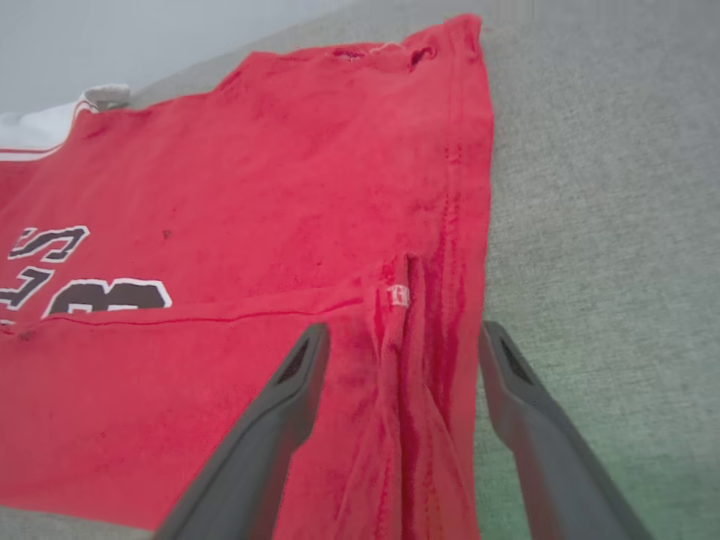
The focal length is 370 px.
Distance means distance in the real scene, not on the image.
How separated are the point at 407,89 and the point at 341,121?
0.038 metres

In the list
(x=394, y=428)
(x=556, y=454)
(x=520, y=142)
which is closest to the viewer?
(x=556, y=454)

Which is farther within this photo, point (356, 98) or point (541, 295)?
point (356, 98)

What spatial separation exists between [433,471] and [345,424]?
0.034 meters

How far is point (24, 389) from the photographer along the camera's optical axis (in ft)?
0.610

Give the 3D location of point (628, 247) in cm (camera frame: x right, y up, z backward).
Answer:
(9.7, 0.8, -12.4)

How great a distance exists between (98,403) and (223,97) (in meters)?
0.186

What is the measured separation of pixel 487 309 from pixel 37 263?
26.1 centimetres

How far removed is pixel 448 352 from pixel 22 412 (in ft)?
0.660

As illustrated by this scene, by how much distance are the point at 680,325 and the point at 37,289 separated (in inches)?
12.13

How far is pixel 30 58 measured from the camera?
0.453 m

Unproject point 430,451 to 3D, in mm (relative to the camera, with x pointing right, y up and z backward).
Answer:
(21, -56, -111)

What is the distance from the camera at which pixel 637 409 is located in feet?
0.342

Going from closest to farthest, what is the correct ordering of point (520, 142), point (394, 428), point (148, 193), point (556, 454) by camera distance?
point (556, 454) < point (394, 428) < point (520, 142) < point (148, 193)

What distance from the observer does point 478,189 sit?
15.3cm

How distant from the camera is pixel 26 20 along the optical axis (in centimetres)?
41.7

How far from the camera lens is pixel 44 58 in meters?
0.455

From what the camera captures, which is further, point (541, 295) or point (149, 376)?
point (149, 376)

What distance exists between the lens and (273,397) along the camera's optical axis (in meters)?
0.079

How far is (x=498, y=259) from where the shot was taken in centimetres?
13.9

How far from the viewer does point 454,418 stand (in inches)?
4.66

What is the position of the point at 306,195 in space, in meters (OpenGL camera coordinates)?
(-0.026, 0.036, -0.181)

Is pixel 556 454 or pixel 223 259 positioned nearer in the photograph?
pixel 556 454
